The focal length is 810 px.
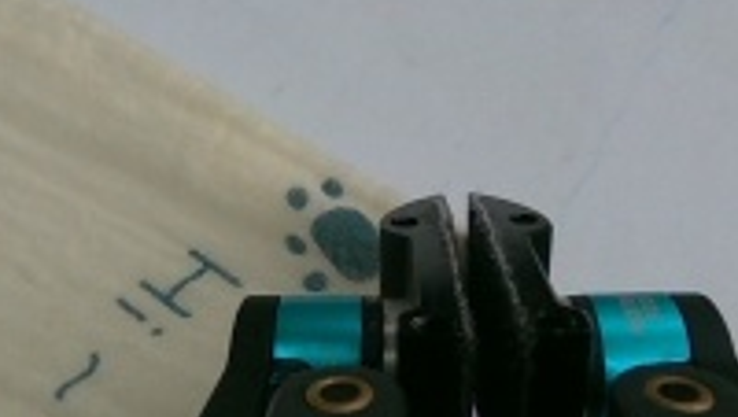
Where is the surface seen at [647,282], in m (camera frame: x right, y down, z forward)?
(0.052, 0.014, 0.148)

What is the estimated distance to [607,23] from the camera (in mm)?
186

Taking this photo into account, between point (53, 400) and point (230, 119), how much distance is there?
5.9 cm

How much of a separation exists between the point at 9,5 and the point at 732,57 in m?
0.16

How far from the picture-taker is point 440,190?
150 millimetres

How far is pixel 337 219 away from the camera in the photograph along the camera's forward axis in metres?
0.14

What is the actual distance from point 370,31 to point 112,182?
2.50 inches

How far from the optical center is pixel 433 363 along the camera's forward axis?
0.08m

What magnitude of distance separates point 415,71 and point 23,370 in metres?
0.09

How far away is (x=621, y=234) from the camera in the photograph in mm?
153

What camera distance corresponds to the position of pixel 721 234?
0.16 metres

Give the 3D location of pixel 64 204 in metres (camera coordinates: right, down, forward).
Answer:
(-0.050, -0.001, 0.134)

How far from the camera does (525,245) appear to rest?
8.9 centimetres

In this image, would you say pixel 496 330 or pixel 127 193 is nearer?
pixel 496 330

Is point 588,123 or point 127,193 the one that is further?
point 588,123

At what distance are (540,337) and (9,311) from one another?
8.5 cm

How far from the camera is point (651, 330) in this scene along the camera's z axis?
3.14 inches

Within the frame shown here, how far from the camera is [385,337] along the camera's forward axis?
3.25 inches

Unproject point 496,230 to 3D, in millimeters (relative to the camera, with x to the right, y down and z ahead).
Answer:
(15, 3, 93)

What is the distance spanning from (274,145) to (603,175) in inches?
2.57

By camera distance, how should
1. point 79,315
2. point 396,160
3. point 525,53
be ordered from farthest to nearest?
point 525,53, point 396,160, point 79,315

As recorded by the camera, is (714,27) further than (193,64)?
Yes

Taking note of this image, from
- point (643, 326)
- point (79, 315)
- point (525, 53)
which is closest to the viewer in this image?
point (643, 326)
